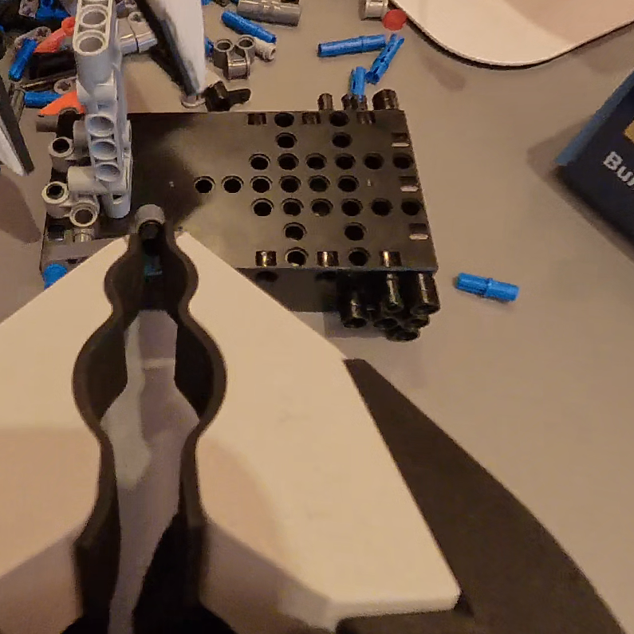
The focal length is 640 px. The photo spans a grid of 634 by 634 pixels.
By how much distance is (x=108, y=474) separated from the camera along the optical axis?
2.88 inches

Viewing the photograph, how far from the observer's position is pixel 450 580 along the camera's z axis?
0.072 metres

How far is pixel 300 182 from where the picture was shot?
0.185m

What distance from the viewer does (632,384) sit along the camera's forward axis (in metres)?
0.202

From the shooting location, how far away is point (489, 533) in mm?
78

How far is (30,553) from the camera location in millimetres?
62

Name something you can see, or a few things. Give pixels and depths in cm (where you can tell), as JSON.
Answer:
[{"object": "light grey holed beam", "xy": [98, 116], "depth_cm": 13.5}, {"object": "small black pin", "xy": [149, 226]}]

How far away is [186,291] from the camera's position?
0.367 feet
